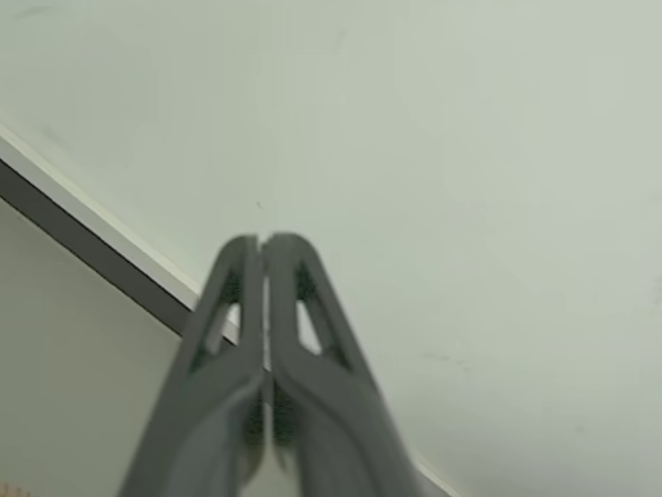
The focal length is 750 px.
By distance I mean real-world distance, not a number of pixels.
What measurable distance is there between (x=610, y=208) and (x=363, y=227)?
0.773 ft

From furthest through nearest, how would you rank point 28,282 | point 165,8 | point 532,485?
point 532,485, point 28,282, point 165,8

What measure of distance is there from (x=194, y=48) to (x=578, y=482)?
0.720 meters

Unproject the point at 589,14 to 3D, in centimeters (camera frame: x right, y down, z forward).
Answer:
(21.3, -19.4, 62.7)

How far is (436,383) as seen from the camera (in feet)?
2.905

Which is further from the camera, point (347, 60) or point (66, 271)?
point (66, 271)

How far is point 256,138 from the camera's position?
2.292 ft

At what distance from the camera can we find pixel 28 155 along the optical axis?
70.5 centimetres

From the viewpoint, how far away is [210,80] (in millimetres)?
662

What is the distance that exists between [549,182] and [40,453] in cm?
52.2

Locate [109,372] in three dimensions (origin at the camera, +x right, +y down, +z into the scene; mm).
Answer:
(-222, 125, 736)

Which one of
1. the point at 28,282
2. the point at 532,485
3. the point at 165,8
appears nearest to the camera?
the point at 165,8

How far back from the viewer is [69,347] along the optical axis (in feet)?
2.342

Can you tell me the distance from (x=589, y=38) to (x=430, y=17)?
135 millimetres

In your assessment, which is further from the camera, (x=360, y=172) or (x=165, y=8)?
(x=360, y=172)

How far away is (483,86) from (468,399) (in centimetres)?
39.8

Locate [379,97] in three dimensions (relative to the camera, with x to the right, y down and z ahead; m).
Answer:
(0.044, -0.137, 0.673)

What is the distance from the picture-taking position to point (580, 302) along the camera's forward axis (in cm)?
81.0

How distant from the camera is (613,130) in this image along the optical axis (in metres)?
0.691

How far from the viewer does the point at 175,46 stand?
0.643 meters

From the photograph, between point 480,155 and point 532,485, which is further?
point 532,485

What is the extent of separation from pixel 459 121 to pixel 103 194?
357 mm

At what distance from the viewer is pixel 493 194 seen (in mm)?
734
